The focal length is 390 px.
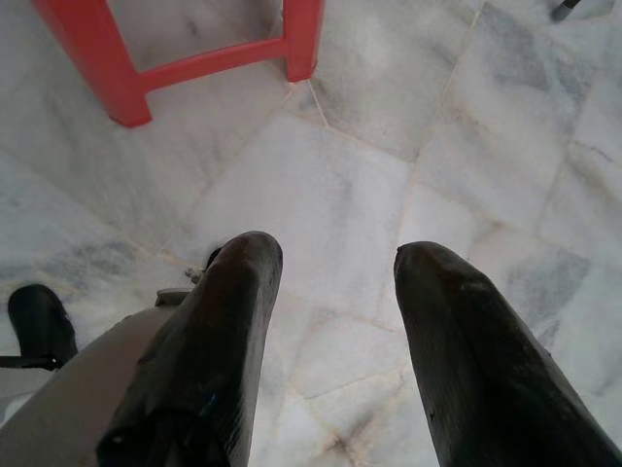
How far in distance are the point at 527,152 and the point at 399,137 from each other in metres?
0.26

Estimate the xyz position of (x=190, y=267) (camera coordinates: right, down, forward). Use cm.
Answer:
(-19.6, 6.3, 63.9)

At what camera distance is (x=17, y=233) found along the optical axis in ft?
1.95

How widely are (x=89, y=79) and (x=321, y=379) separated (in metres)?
0.57

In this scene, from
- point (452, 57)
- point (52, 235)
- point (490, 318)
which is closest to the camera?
point (490, 318)

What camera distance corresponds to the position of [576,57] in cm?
76.7

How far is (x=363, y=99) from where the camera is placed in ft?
2.26

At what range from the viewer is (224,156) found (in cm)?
64.6

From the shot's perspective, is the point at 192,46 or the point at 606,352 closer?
the point at 192,46

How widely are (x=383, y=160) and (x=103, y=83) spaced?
1.463ft

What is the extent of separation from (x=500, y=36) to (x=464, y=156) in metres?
0.24

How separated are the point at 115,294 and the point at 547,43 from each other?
2.991 feet

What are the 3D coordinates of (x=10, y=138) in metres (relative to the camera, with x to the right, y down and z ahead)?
(-0.456, -0.137, 0.590)

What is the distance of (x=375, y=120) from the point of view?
0.69m

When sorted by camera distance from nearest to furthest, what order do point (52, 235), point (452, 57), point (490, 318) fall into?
point (490, 318) → point (52, 235) → point (452, 57)

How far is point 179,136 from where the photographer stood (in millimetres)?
633

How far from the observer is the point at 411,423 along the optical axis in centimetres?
71.6

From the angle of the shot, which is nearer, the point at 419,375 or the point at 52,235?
the point at 419,375

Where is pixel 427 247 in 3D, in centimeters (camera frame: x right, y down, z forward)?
(2.8, 0.5, 9.3)

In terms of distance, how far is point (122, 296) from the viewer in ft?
2.04

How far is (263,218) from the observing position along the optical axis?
2.165 feet

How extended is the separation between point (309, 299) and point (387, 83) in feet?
1.33

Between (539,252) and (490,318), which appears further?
(539,252)
